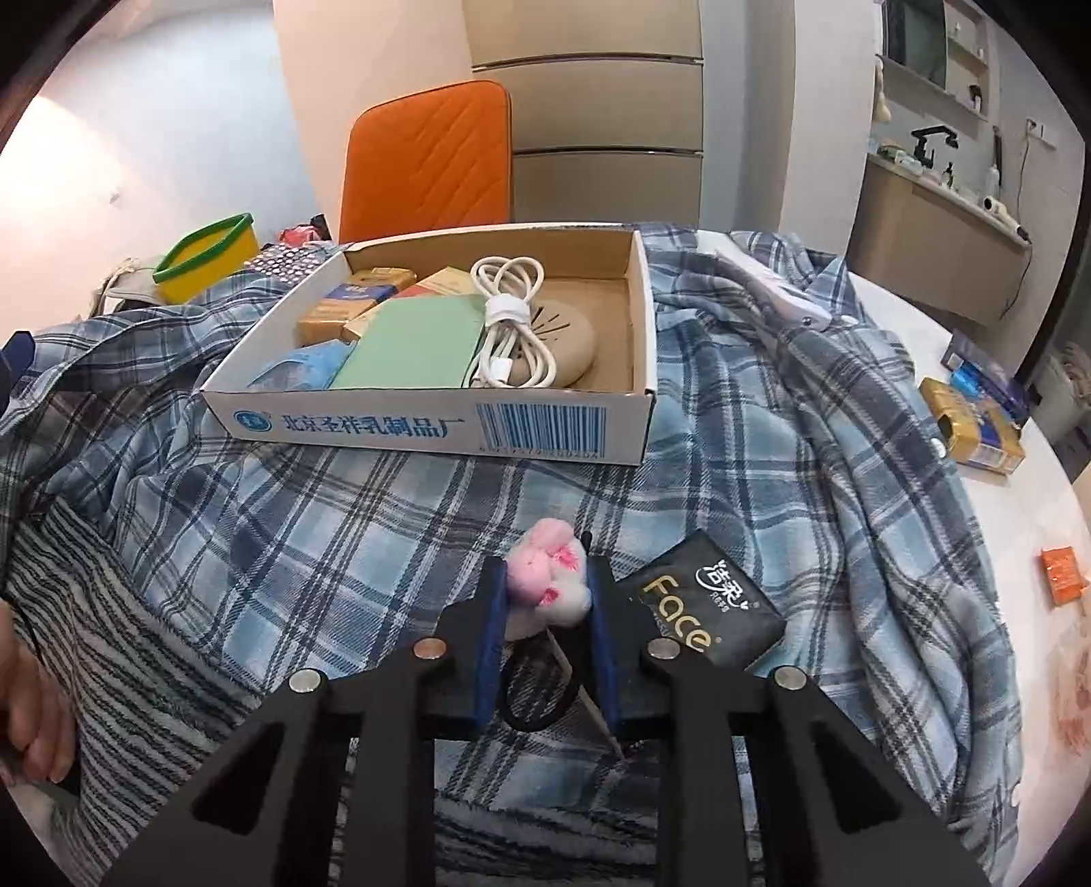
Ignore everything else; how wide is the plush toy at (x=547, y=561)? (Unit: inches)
0.9 inches.

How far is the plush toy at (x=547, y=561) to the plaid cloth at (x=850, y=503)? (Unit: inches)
5.0 inches.

